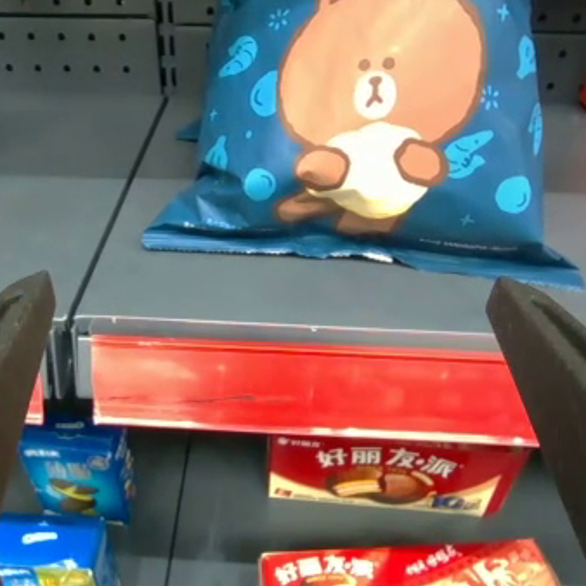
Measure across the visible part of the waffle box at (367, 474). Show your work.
True size: about 25.6 cm
Edges: (268, 468), (514, 483)
Size in the image = sqrt((514 - 268)^2 + (483 - 468)^2) = 246 px
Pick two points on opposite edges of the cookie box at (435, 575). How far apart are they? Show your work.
True size: about 24.2 cm
Edges: (260, 575), (553, 575)
Size in the image = 553 - 260 = 293 px
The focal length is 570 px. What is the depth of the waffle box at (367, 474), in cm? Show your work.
Distance = focal length * true size / size in the image = 570 * 25.6 / 246 = 59.3 cm
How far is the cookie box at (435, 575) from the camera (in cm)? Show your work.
Distance = focal length * true size / size in the image = 570 * 24.2 / 293 = 47.1 cm
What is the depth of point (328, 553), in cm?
48.6
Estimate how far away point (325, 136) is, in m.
0.250
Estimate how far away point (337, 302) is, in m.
0.265
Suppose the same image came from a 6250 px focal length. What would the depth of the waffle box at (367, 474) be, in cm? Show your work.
Distance = focal length * true size / size in the image = 6250 * 25.6 / 246 = 650.4 cm
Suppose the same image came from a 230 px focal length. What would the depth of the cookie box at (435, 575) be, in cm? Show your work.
Distance = focal length * true size / size in the image = 230 * 24.2 / 293 = 19.0 cm
